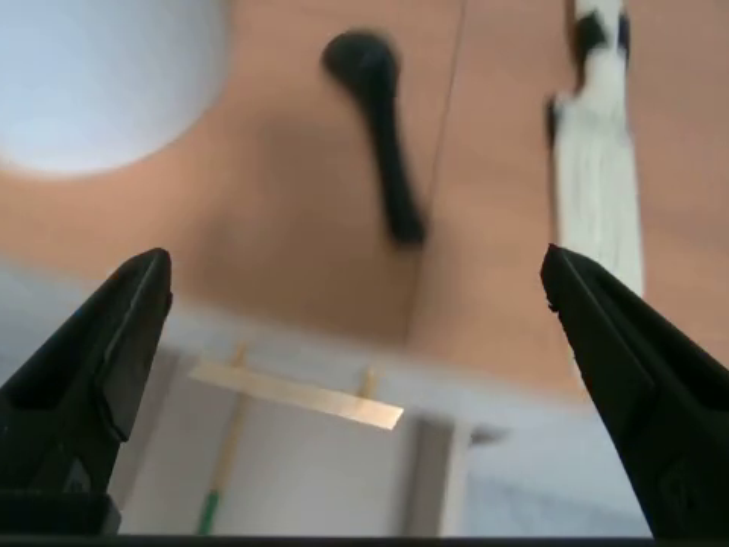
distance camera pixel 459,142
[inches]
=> 11.8 inches.
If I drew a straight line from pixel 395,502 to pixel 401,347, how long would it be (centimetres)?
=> 43.9 centimetres.
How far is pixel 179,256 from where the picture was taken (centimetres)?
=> 24.5 centimetres.
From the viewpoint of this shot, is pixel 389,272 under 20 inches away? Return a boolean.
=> True
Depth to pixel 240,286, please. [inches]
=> 9.6 inches.
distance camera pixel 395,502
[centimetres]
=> 61.1 centimetres.
